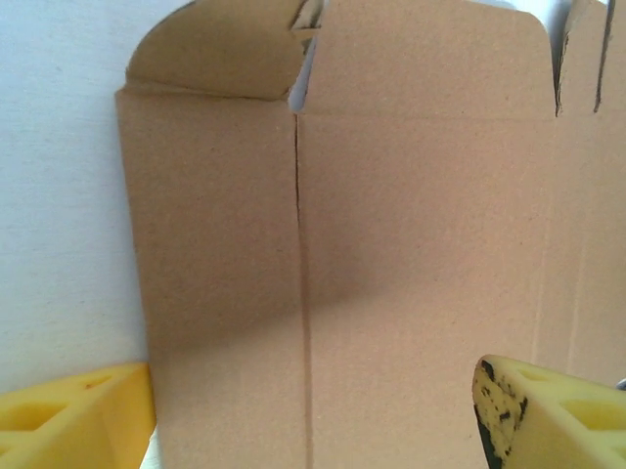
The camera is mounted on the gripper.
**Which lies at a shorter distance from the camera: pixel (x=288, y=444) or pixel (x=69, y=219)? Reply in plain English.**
Pixel (x=69, y=219), it seems.

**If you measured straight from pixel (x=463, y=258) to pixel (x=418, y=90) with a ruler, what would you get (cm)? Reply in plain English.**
That's roughly 5.9 cm.

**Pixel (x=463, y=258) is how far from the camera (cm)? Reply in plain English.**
Somewhere near 13.3 cm.

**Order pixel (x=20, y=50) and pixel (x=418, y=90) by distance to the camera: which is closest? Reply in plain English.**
Pixel (x=20, y=50) sits closer.

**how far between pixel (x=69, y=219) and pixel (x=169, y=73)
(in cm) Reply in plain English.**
~3.5 cm

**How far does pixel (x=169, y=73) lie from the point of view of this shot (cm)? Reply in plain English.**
The depth is 7.6 cm.

